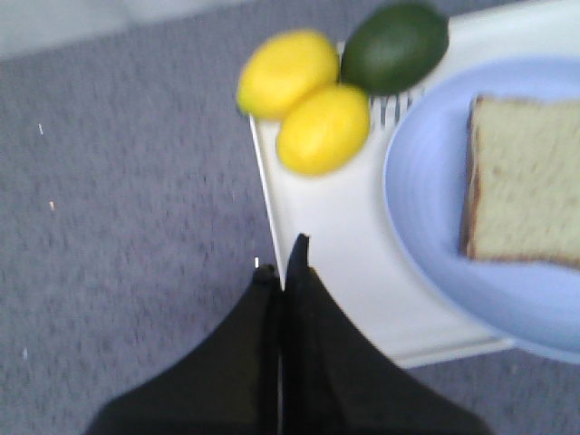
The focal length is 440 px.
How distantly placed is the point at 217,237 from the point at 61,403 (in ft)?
0.519

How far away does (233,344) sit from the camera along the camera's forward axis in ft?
0.263

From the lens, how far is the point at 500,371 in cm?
28.5

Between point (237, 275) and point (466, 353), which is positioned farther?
point (237, 275)

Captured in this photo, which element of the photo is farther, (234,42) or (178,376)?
(234,42)

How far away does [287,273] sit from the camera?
13.0 centimetres

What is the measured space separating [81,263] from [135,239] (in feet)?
0.152

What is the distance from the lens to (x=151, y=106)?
40.7 centimetres

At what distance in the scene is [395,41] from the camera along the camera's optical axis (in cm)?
32.1

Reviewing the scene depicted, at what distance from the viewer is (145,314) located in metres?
0.334

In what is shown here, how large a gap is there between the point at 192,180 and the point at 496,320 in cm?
24.7

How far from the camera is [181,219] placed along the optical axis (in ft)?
1.180

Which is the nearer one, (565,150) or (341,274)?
(565,150)

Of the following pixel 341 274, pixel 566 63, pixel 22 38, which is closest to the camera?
pixel 341 274

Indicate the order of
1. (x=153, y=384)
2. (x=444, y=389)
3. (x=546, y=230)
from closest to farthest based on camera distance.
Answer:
1. (x=153, y=384)
2. (x=546, y=230)
3. (x=444, y=389)

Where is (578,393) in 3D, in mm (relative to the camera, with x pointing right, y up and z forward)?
(177, -121, 275)

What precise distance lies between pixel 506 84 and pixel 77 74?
0.388 meters

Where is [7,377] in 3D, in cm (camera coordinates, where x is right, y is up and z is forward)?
(-20.9, -13.3, 32.9)

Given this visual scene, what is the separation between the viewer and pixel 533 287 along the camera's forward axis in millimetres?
301

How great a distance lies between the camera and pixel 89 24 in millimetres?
411

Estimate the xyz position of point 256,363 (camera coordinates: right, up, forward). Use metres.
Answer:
(-0.006, -0.027, 0.072)

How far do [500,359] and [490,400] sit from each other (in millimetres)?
26

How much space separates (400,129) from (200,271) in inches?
7.38
